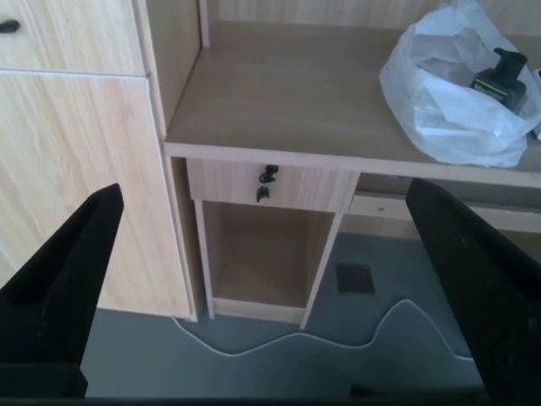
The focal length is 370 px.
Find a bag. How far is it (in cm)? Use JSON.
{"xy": [442, 90], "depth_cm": 49.8}
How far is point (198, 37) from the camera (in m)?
0.752
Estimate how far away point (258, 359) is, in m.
1.033
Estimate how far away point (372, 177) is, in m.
0.642
